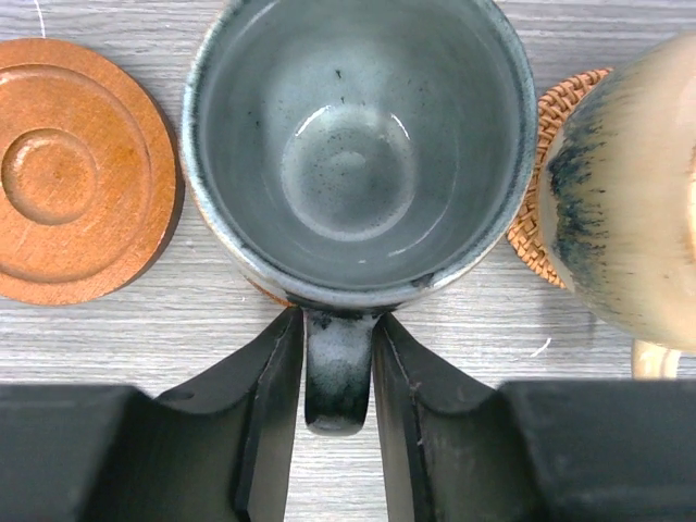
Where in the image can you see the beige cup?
(620, 196)

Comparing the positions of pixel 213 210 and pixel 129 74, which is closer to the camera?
pixel 213 210

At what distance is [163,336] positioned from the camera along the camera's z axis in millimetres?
193

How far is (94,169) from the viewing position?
0.18 meters

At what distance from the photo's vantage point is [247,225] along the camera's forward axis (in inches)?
4.25

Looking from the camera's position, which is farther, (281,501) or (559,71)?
(559,71)

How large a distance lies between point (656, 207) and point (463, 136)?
50 millimetres

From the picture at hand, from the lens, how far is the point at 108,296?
191mm

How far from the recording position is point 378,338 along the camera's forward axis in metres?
0.12

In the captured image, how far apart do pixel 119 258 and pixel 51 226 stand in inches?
1.28

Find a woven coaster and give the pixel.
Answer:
(538, 163)

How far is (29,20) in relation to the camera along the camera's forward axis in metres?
0.18

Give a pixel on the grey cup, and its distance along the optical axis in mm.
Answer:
[353,141], 126 mm

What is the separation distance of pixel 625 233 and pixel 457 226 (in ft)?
0.15

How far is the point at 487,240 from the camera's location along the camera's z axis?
0.09 m

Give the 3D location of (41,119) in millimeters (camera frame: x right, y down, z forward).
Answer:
(-125, -61, 176)

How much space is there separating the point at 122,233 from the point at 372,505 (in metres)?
0.17

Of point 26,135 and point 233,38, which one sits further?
point 26,135

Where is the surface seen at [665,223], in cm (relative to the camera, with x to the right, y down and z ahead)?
(7.8, -1.0, 10.2)

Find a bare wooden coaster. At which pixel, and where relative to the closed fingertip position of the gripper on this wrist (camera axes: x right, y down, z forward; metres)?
(76,174), offset (-0.112, -0.057, 0.033)

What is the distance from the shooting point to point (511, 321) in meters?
0.20
